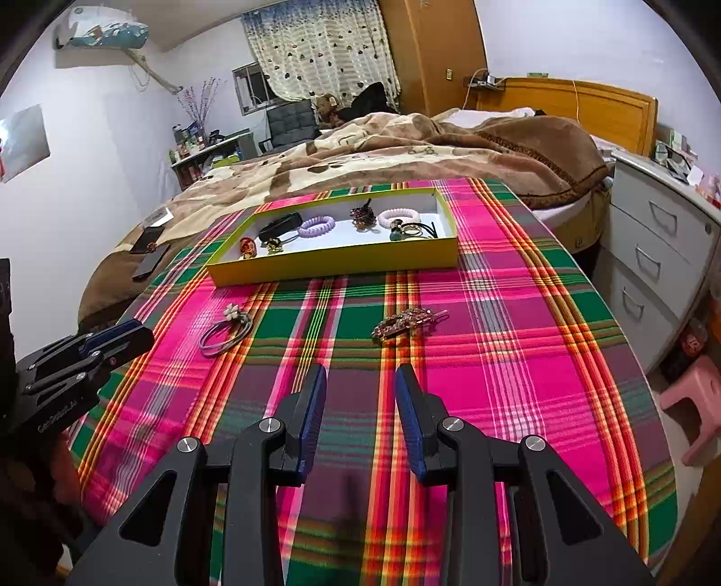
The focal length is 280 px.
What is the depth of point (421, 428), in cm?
7.6
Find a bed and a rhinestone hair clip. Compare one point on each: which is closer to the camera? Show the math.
Bed: at (405, 148), depth ≈ 95.0 cm
Rhinestone hair clip: at (405, 322), depth ≈ 20.2 cm
Depths: 20.2 < 95.0
Answer: rhinestone hair clip
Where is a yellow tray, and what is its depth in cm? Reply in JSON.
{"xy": [333, 266], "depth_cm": 27.1}
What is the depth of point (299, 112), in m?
2.086
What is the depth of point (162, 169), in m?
1.767
